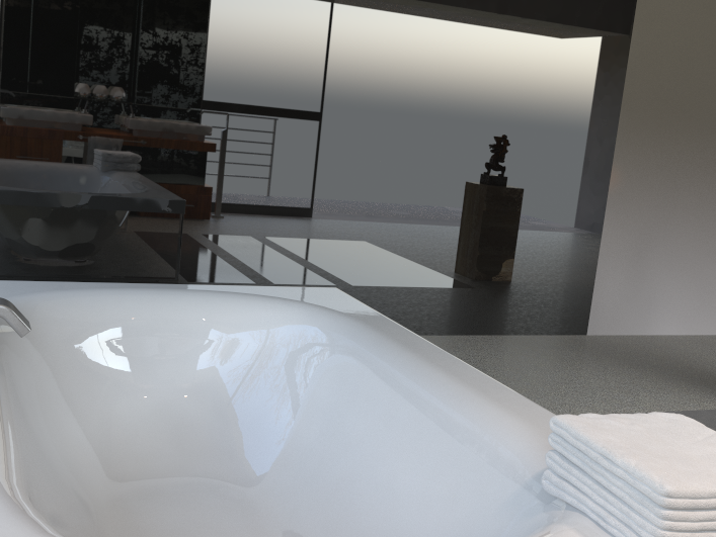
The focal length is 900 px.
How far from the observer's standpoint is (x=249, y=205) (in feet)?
13.9

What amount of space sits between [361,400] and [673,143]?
11.3ft

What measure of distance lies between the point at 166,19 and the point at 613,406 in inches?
101

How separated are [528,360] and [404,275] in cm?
75

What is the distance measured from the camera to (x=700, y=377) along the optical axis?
178 inches

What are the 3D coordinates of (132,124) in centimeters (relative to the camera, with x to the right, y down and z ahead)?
(-100, -64, 393)

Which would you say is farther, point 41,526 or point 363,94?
point 363,94

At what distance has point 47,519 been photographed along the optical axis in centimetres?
176

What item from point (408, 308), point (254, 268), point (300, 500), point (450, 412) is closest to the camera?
point (450, 412)

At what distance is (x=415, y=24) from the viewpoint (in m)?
4.38

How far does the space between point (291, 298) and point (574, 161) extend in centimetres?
254

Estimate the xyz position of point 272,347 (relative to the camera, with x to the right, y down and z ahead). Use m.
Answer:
(-0.27, 0.25, 2.80)

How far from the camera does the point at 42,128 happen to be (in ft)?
12.4

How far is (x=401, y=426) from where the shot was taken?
224 centimetres

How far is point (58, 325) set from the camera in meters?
2.57

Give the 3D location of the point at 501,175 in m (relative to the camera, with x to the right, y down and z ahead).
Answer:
(0.76, -0.49, 4.75)

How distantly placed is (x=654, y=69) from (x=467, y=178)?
4.29 feet

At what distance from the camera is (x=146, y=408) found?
270 centimetres

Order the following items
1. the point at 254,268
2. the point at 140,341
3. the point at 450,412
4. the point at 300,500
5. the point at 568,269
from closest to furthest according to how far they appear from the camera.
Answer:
the point at 450,412, the point at 300,500, the point at 140,341, the point at 254,268, the point at 568,269

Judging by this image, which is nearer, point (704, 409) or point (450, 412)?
point (450, 412)

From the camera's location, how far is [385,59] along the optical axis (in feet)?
14.3

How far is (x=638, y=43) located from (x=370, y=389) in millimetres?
3318

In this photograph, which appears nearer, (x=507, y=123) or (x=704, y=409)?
(x=704, y=409)
